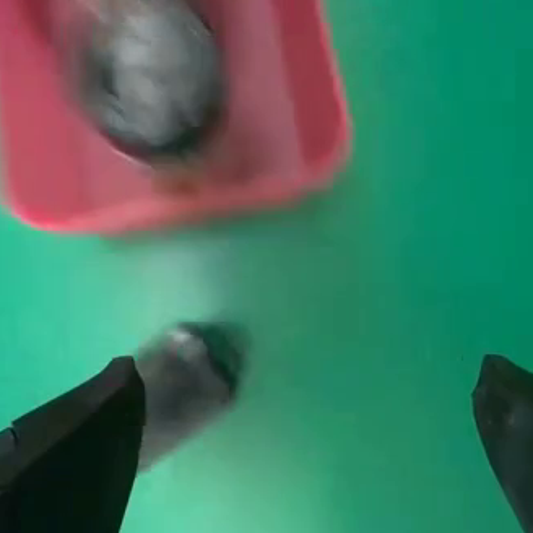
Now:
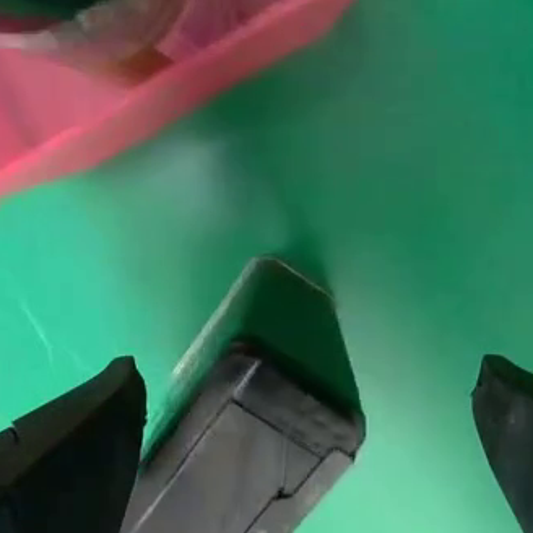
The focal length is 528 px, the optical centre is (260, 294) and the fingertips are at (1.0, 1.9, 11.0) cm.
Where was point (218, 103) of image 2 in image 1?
[218, 223]
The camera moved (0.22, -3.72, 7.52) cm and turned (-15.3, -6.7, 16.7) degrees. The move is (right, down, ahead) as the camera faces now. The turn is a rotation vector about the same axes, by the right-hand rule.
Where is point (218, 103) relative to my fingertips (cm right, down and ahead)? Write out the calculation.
Match in image 1: (218, 223)
Lens distortion: small, but the parallax is too slight for a reliable depth
Depth ≈ 16.1 cm
Right of the camera = (x - centre x) · depth / focal length = (218 - 260) · 16.1 / 528 = -1.3 cm
Down from the camera = (y - centre y) · depth / focal length = (103 - 294) · 16.1 / 528 = -5.8 cm
Offset = (right, down, depth) - fingertips = (-1.3, -5.8, 16.1) - (1.0, 1.9, 11.0) = (-2.3, -7.7, 5.1) cm
Between the fingers? no
